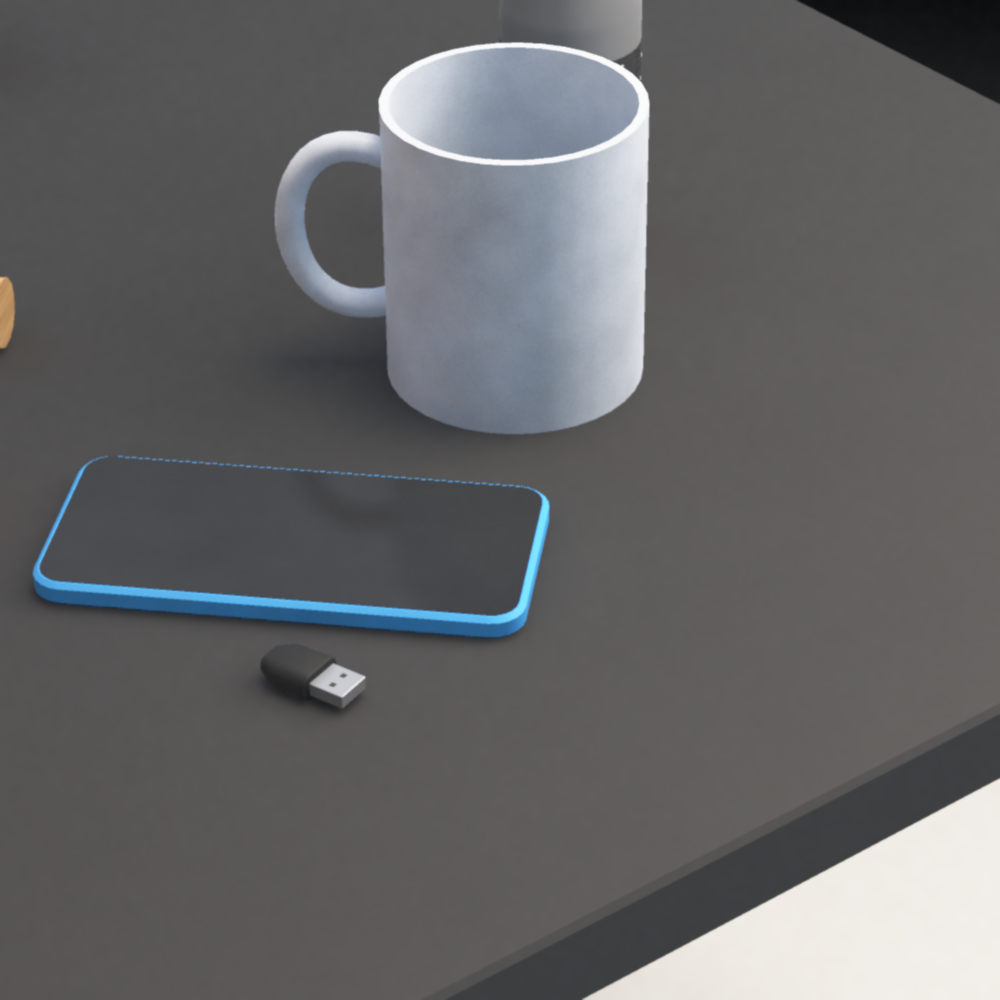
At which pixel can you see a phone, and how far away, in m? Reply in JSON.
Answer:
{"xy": [296, 546], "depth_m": 0.946}

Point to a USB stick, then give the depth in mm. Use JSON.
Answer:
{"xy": [310, 674], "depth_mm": 890}

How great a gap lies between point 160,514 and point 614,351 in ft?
0.540

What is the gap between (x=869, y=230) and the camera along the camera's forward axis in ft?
3.702

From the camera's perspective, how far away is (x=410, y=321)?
1.009 m

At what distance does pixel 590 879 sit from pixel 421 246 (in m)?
0.251

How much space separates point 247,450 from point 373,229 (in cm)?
15.5

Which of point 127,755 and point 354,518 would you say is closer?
point 127,755

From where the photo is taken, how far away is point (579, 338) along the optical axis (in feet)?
3.279

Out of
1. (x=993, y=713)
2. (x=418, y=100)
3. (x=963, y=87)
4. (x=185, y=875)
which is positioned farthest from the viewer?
(x=963, y=87)

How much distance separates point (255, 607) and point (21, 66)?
406mm

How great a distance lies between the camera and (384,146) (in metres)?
0.988

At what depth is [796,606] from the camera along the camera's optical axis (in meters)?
0.932

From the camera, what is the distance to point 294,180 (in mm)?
1009

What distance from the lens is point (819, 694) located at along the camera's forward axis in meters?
0.895

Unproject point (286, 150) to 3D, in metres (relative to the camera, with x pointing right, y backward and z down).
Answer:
(-0.084, -1.185, -0.137)

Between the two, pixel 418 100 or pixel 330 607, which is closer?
pixel 330 607

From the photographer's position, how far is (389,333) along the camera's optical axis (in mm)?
1030

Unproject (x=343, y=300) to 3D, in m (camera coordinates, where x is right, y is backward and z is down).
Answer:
(-0.054, -1.035, -0.068)
